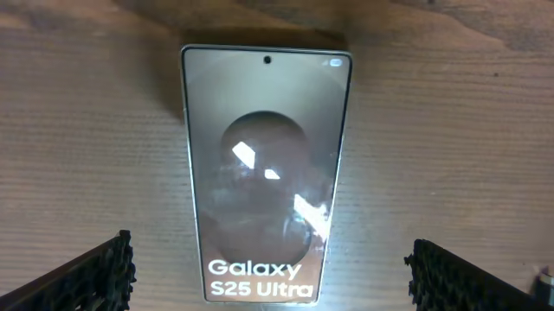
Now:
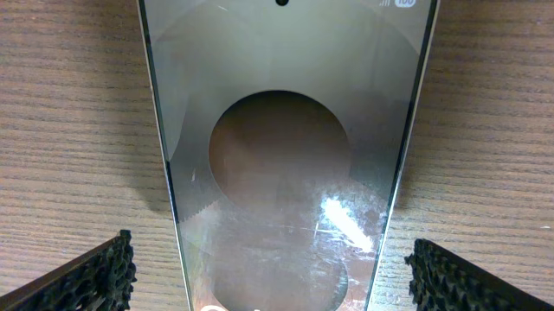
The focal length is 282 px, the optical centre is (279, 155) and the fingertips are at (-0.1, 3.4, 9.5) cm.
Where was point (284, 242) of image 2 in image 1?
[267, 208]
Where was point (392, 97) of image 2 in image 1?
[330, 114]
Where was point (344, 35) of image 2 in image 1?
[300, 79]
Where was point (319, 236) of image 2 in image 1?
[290, 202]
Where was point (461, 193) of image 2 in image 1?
[380, 174]
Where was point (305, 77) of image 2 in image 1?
[281, 103]
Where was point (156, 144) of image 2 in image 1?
[183, 145]
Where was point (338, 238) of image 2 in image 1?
[302, 203]
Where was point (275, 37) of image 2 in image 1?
[261, 80]
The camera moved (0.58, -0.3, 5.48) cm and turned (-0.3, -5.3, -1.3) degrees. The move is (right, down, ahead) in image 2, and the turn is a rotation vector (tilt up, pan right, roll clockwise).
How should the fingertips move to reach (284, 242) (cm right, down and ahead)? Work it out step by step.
Match in image 1: (267, 208)
Lens distortion: small
Corrected for the turn = (267, 208) rotated by (0.3, 5.3, 1.3) degrees = (292, 206)
Shift in y = 206 - 242 = -36 px
Pixels from centre = 206 - 155 = 51 px
Depth = (focal length * move down - pixels from centre * move ahead) / shift = (282 * (-0.3) - 51 * 5.48) / (-36) = (-84.6 - 279.48) / (-36) = -364.08 / (-36) = 10.1 cm
Right of the camera = (x - centre x) * depth / focal length = (284 - 279) * 10.1 / 282 = 0.2 cm
Down from the camera = (y - centre y) * depth / focal length = (242 - 155) * 10.1 / 282 = 3.1 cm
Offset = (right, down, depth) - fingertips = (0.2, 3.1, 10.1) - (-0.1, 3.4, 9.5) = (0.3, -0.3, 0.6) cm
Between the fingers? maybe
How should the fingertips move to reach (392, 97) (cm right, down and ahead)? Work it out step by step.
Match in image 1: (330, 114)
Lens distortion: small
Corrected for the turn = (330, 114) rotated by (0.3, 5.3, 1.3) degrees = (358, 113)
Shift in x = 358 - 392 = -34 px
Pixels from centre = 358 - 279 = 79 px
Depth = (focal length * move right - pixels from centre * move ahead) / shift = (282 * 0.58 - 79 * 5.48) / (-34) = (163.56 - 432.92) / (-34) = -269.36 / (-34) = 7.9 cm
Right of the camera = (x - centre x) * depth / focal length = (392 - 279) * 7.9 / 282 = 3.2 cm
Down from the camera = (y - centre y) * depth / focal length = (97 - 155) * 7.9 / 282 = -1.6 cm
Offset = (right, down, depth) - fingertips = (3.2, -1.6, 7.9) - (-0.1, 3.4, 9.5) = (3.3, -5.0, -1.6) cm
Between the fingers? no
